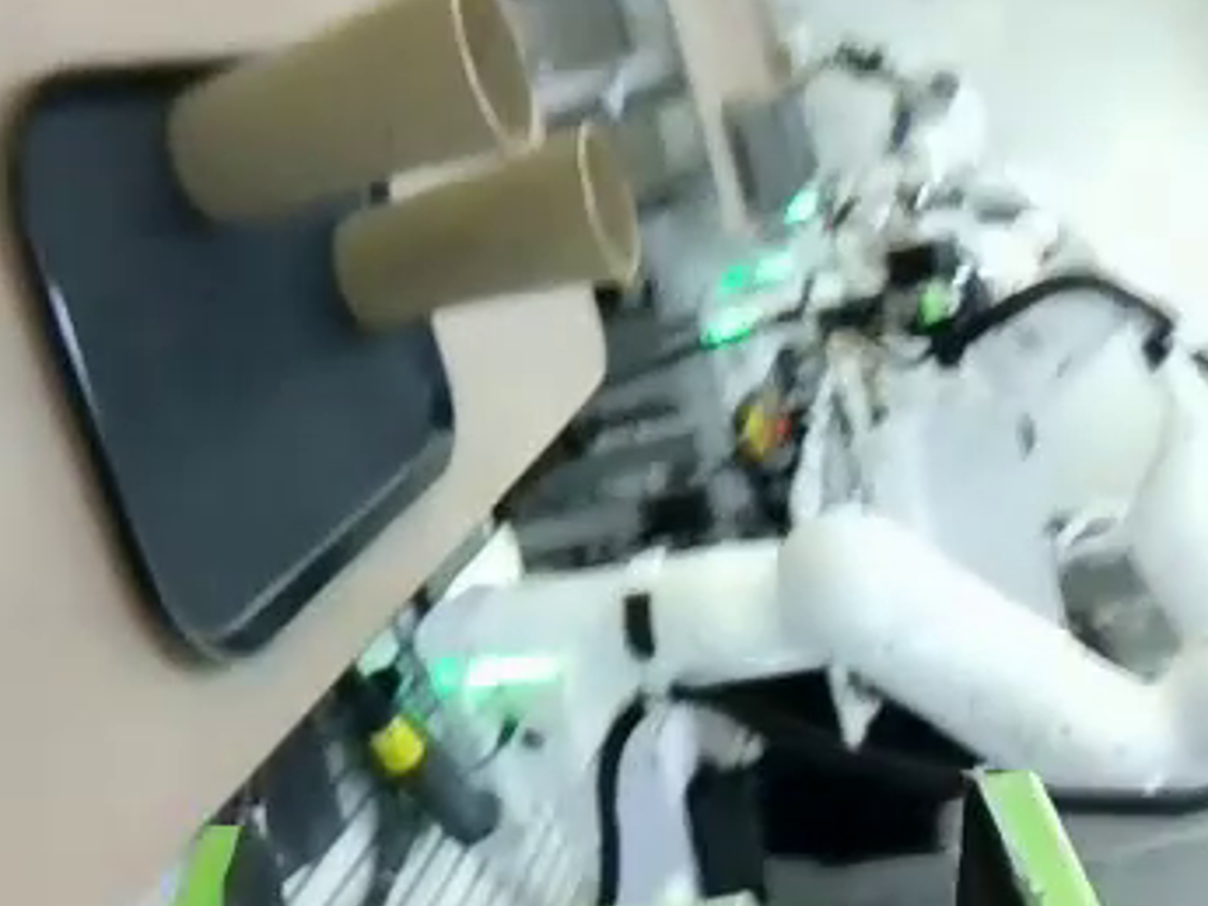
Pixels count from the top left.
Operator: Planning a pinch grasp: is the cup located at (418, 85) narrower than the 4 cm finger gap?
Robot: no
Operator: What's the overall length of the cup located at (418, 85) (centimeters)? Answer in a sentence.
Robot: The span of the cup located at (418, 85) along its longest direction is 17.1 cm.
